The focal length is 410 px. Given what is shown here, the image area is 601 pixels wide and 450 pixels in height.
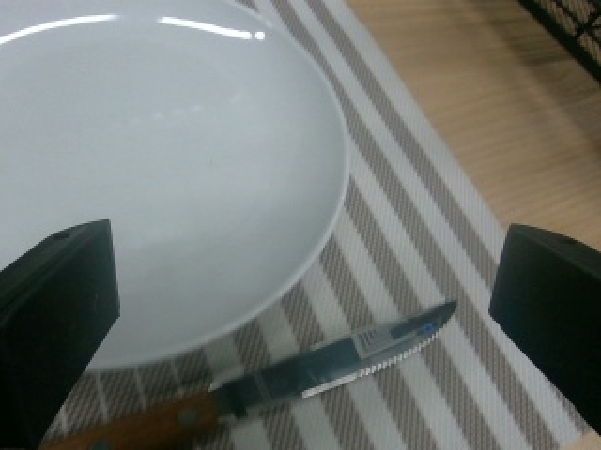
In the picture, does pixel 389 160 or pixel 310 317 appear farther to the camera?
pixel 389 160

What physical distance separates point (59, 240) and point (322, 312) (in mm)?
111

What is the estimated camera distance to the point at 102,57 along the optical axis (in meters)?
0.20

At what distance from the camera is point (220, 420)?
0.13 meters

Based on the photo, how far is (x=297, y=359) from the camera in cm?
14.9

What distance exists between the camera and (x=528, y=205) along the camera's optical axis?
8.46 inches

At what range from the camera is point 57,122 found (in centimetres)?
17.7

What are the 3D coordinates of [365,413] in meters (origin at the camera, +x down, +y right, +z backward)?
(0.069, 0.023, -0.150)

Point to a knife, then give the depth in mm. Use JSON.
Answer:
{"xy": [282, 381], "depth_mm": 145}

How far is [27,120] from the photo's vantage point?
0.572ft

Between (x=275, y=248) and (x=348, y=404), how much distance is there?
0.06 metres

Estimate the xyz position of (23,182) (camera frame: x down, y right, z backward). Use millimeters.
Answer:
(-18, -116, -161)

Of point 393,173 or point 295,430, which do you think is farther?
point 393,173

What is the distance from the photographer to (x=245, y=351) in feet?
0.49

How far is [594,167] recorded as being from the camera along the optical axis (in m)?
0.24

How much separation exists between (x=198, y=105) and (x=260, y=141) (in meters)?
0.04

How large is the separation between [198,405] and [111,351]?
0.108 ft

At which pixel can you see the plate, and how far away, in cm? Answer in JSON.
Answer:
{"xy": [94, 158], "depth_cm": 17.4}

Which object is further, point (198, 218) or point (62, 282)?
point (198, 218)
